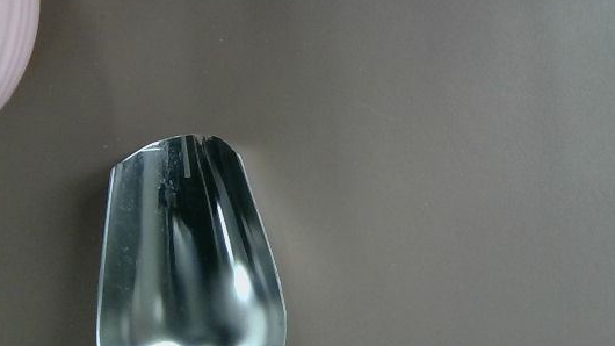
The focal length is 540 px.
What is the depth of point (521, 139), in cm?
30.2
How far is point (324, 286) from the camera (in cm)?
30.9
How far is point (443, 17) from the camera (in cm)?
29.8
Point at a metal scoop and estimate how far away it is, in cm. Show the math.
Location: (192, 312)
Edge pixels: (101, 273), (276, 273)
Apparent size = 276 − 101 = 175 px
Real size ≈ 9.1 cm
Distance from the camera = focal length × real size ÷ apparent size = 540 × 9.1 ÷ 175 = 28.1 cm
